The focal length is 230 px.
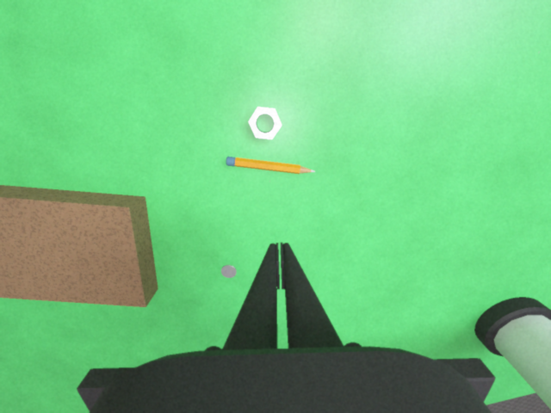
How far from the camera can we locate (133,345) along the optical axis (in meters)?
0.337

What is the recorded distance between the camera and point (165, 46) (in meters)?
0.197

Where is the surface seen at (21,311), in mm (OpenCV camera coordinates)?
(-341, 140, 312)

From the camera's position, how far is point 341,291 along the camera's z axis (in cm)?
29.8

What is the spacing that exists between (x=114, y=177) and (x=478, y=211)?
38.9 cm

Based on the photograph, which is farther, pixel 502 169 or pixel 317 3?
pixel 502 169

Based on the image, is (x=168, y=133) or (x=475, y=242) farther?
(x=475, y=242)

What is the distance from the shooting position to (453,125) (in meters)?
0.220

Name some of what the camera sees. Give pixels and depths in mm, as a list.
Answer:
- coin (228, 271): 284 mm
- box (75, 247): 236 mm
- nut (256, 129): 209 mm
- pencil (266, 165): 227 mm

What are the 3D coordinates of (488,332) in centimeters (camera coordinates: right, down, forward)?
(27.5, 16.3, 30.0)

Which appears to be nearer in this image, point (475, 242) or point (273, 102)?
point (273, 102)

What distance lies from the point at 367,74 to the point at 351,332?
318 millimetres

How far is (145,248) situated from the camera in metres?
0.257

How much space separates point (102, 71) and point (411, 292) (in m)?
0.407

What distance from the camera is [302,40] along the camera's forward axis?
7.66 inches

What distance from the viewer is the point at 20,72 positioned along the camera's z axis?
204 mm

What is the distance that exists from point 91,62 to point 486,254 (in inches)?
17.83

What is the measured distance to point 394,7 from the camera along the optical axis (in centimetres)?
18.6
